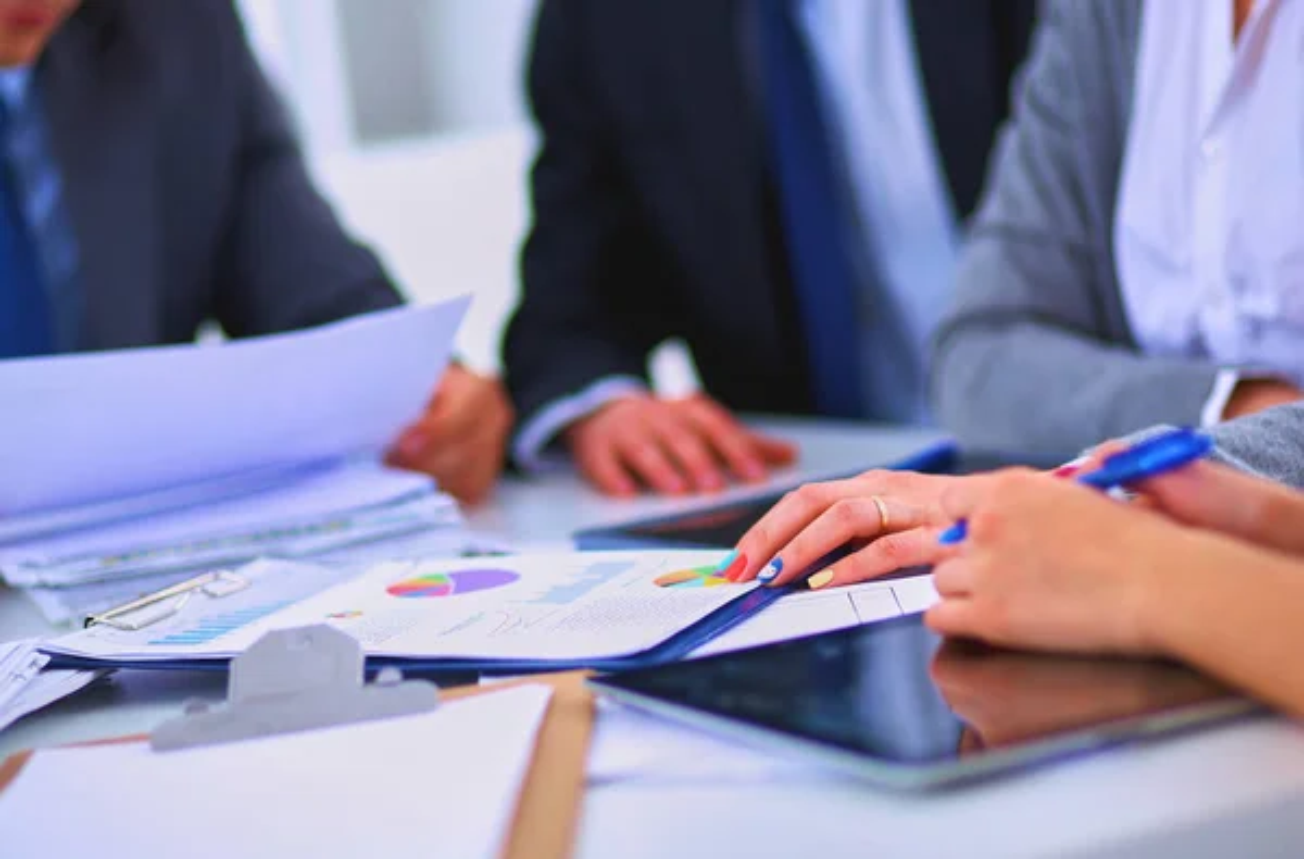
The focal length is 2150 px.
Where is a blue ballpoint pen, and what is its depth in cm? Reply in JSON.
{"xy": [1126, 468], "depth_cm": 82.3}
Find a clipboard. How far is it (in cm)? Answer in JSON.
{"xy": [418, 664], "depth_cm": 87.0}
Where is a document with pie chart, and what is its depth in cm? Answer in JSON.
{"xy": [459, 609], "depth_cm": 94.7}
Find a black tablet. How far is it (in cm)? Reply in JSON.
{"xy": [924, 701], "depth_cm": 77.9}
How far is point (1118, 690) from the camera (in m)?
0.78
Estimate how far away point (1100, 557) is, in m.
0.79
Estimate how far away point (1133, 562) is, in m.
0.79
